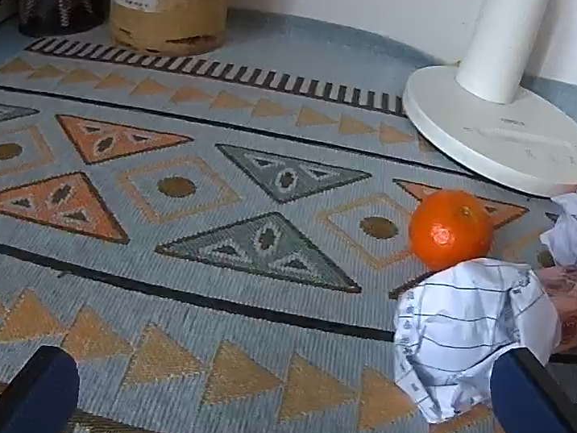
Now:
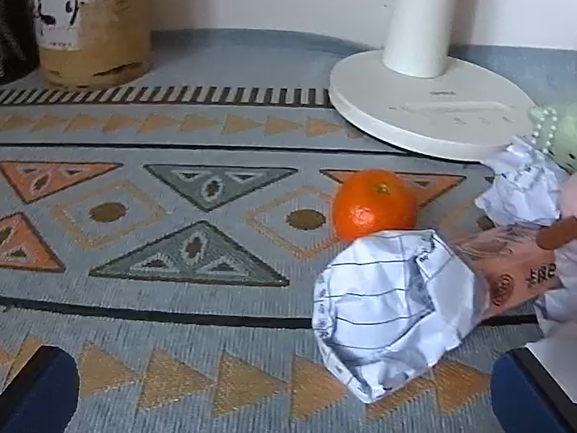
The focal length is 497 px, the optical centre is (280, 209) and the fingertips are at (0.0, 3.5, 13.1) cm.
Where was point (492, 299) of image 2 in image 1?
[562, 338]
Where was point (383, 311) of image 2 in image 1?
[471, 337]
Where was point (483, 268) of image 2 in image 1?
[558, 307]
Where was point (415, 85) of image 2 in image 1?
[486, 109]
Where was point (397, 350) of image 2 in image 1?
[471, 375]
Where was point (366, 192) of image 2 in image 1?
[449, 212]
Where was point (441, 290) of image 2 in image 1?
[528, 325]
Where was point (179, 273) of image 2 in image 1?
[251, 264]
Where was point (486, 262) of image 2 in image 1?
[558, 301]
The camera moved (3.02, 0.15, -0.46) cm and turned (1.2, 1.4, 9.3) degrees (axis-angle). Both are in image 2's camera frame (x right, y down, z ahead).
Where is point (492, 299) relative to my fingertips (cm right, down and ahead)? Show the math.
Match in image 1: (562, 338)
Lens distortion: too large to triangulate
Estimated depth ~ 16.7 cm
Right of the camera ~ 7.7 cm
Down from the camera ~ 3.3 cm
From the fingertips = (right, down, depth) - fingertips = (7.7, 3.3, 16.7) - (0.0, 3.5, 13.1) = (7.7, -0.2, 3.6) cm
Is that point where the fingertips would close? no
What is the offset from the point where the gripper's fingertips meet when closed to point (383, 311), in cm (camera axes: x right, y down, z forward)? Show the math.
Match in image 1: (471, 337)
Lens distortion: too large to triangulate
Estimated depth ~ 14.9 cm
Right of the camera ~ 3.2 cm
Down from the camera ~ 3.2 cm
From the fingertips = (right, down, depth) - fingertips = (3.2, 3.2, 14.9) - (0.0, 3.5, 13.1) = (3.2, -0.3, 1.8) cm
Is that point where the fingertips would close? no
